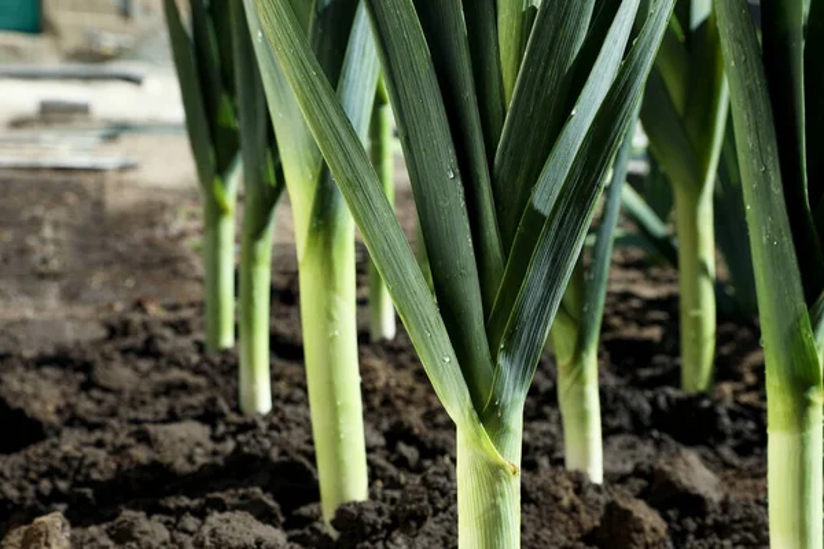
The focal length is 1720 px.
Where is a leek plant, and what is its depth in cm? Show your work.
Position in the image: (587, 335)
Edge pixels: (573, 470), (633, 124)
Apparent size = sqrt((633 - 573)^2 + (470 - 124)^2) = 351 px
True size: about 27.7 cm
Depth = focal length * true size / apparent size = 1720 * 27.7 / 351 = 135.7 cm
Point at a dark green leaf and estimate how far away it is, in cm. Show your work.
Position in the image: (603, 251)
Edge pixels: (584, 347), (636, 117)
Apparent size = sqrt((636 - 584)^2 + (347 - 117)^2) = 236 px
True size: about 18.5 cm
Depth = focal length * true size / apparent size = 1720 * 18.5 / 236 = 134.8 cm
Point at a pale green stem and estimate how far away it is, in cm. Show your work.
Position in the image: (333, 360)
Edge pixels: (327, 192), (333, 516)
Apparent size = sqrt((333 - 327)^2 + (516 - 192)^2) = 324 px
True size: about 23.7 cm
Depth = focal length * true size / apparent size = 1720 * 23.7 / 324 = 125.8 cm
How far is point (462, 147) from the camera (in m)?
1.076
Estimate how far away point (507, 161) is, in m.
1.067
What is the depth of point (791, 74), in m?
1.139
